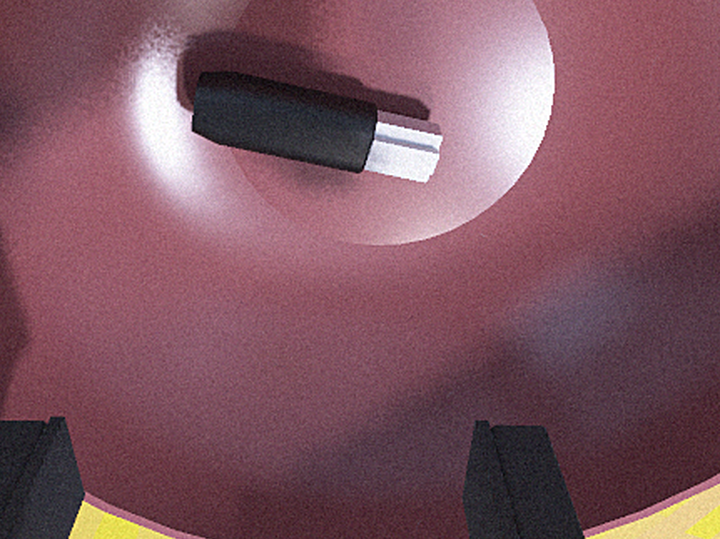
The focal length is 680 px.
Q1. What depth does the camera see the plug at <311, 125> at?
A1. 14.2 centimetres

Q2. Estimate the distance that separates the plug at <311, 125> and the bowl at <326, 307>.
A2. 5.6 centimetres

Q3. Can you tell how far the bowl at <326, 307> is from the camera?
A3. 18.1 centimetres

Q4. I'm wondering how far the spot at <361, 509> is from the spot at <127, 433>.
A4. 6.0 centimetres

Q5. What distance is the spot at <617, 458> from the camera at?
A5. 16.2 centimetres

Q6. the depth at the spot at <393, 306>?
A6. 18.3 centimetres

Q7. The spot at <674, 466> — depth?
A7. 15.3 centimetres

